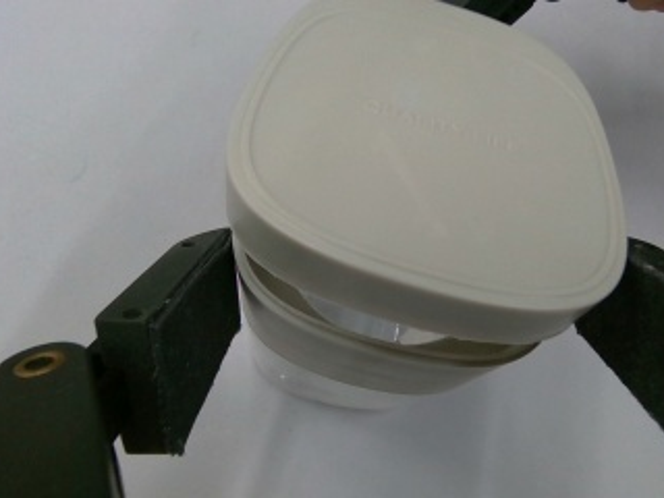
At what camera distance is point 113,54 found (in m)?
0.237

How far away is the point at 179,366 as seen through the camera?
0.076m

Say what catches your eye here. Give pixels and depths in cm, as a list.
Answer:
- lid (422, 156): 7.7 cm

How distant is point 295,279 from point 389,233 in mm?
16

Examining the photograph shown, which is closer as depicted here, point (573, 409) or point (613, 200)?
point (613, 200)

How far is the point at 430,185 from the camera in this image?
0.245 feet

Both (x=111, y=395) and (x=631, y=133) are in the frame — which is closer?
(x=111, y=395)

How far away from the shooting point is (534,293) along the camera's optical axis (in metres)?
0.068

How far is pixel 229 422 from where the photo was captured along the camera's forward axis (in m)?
0.172

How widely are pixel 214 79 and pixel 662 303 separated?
0.736 feet

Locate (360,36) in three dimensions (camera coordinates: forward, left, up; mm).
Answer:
(89, -6, 42)

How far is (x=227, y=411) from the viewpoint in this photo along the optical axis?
17.3 cm

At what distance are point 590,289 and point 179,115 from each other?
0.683 ft

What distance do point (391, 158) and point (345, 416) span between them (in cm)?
12.9

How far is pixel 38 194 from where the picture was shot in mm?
201

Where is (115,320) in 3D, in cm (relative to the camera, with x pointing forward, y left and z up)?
(6.8, 3.2, -1.0)

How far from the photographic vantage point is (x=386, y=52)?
8.8 cm

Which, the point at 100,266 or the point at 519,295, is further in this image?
the point at 100,266
